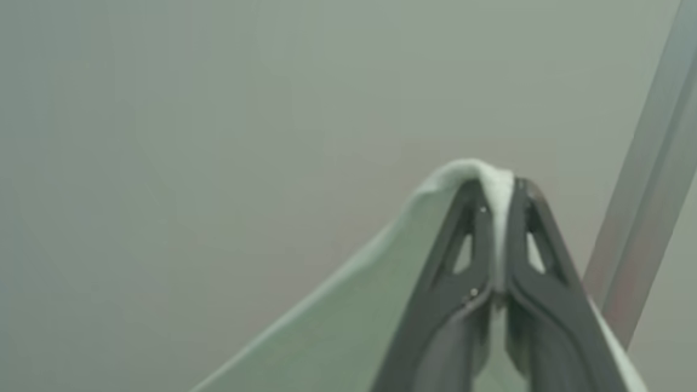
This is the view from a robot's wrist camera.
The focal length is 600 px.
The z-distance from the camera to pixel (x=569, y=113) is 456 millimetres.
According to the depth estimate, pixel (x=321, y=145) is 466 millimetres from the camera.
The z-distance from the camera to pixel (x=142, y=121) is 463 millimetres.
